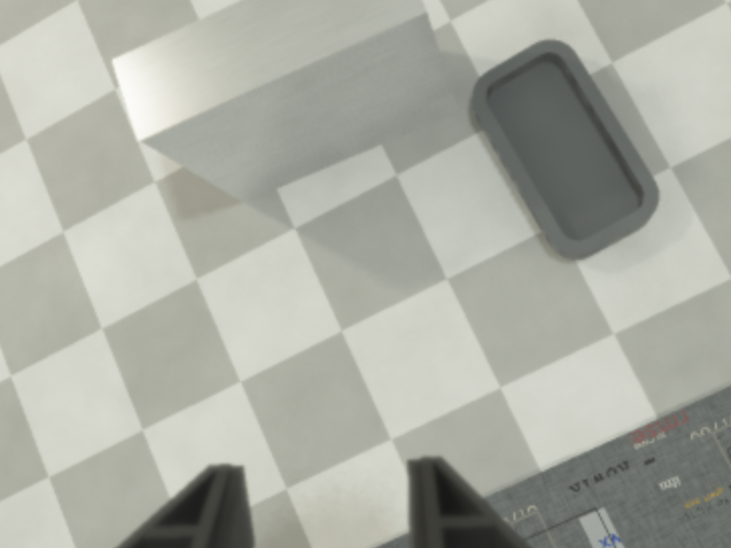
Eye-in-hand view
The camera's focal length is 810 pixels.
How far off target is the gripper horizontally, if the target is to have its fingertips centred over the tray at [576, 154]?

12.6cm

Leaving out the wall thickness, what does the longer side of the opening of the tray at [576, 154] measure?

7.9cm

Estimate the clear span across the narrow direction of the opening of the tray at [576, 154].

3.7cm

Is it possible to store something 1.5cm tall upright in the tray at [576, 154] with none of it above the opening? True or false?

false

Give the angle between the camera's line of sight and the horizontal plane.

76°

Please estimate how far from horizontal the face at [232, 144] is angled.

90°

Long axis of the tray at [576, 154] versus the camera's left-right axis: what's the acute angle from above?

62°

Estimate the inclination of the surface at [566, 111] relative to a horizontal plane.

0°

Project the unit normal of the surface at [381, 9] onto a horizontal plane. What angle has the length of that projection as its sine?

0°

